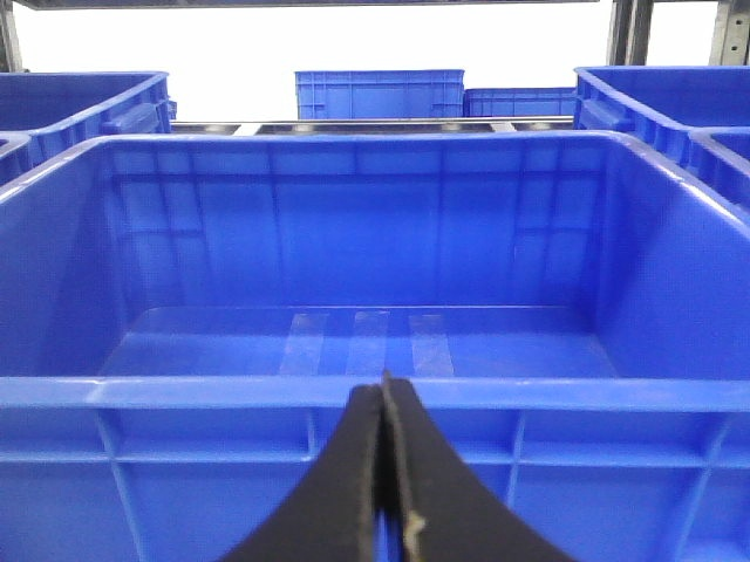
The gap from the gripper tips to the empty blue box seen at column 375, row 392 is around 1.3 cm.
